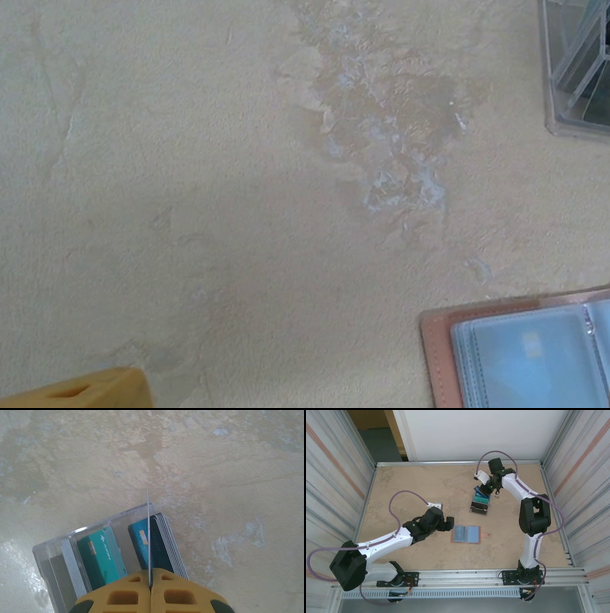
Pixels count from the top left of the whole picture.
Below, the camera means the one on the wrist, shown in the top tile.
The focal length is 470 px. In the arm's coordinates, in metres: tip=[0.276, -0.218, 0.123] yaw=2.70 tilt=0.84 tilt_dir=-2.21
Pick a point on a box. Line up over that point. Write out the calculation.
Box: pixel (569, 49)
Going straight down, the gripper lands at: (318, 384)
Offset right in the picture ≈ 0.126 m
Offset up in the picture ≈ 0.173 m
Picture right, in the arm's axes = (cos(yaw), sin(yaw)) = (cos(2.70), sin(2.70)) = (-0.904, 0.427)
Picture up, in the arm's axes = (-sin(yaw), cos(yaw)) = (-0.427, -0.904)
Move = offset right * picture right + offset up * picture up = 0.126 * (-0.904, 0.427) + 0.173 * (-0.427, -0.904) = (-0.188, -0.103) m
Goal = tip + move = (0.276, -0.218) + (-0.188, -0.103) = (0.088, -0.321) m
Length of the move = sqrt((-0.188)^2 + (-0.103)^2) = 0.214 m
Lined up before the move (within 0.02 m)? 0.214 >= 0.02, so no
